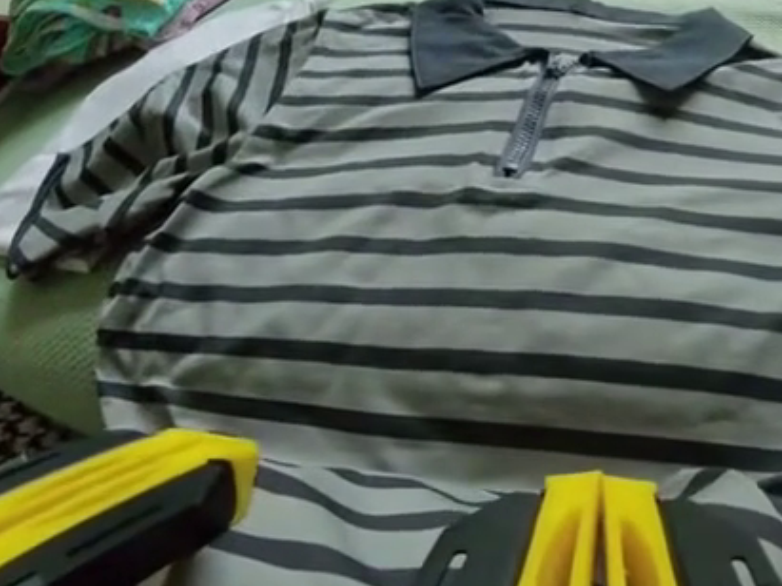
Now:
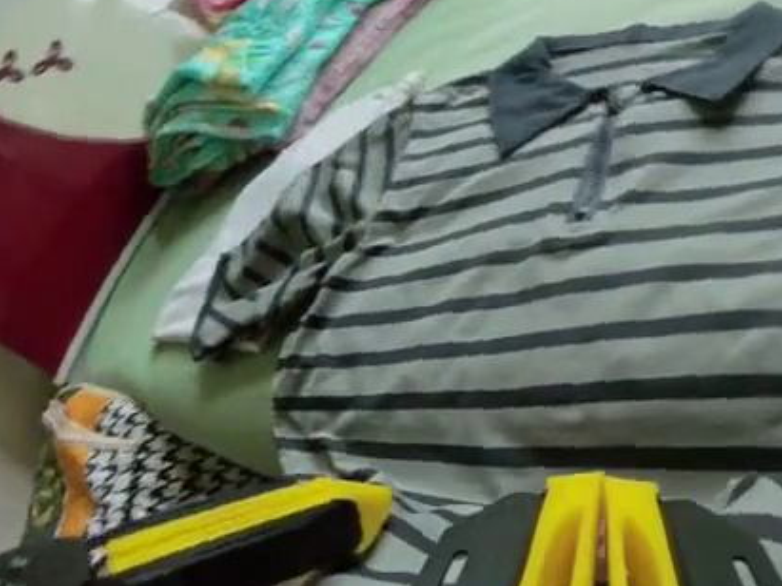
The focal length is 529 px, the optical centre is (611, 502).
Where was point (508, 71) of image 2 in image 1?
[435, 8]
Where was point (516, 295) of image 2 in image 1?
[426, 244]
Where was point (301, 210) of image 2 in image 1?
[167, 111]
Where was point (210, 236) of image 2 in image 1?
[50, 134]
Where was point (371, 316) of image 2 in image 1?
[237, 244]
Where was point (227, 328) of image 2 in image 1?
[55, 240]
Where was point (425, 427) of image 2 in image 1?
[294, 382]
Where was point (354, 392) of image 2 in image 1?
[205, 332]
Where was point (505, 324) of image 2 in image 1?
[410, 274]
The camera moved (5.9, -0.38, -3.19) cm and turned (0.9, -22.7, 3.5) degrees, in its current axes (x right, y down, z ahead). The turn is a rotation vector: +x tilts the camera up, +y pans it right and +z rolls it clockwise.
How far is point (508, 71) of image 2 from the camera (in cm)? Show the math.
Match in image 1: (435, 8)
Lens distortion: too large to triangulate
Depth ≈ 39.1 cm
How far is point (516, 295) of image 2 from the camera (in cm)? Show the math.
Match in image 1: (426, 244)
Lens distortion: too large to triangulate
Depth ≈ 31.2 cm
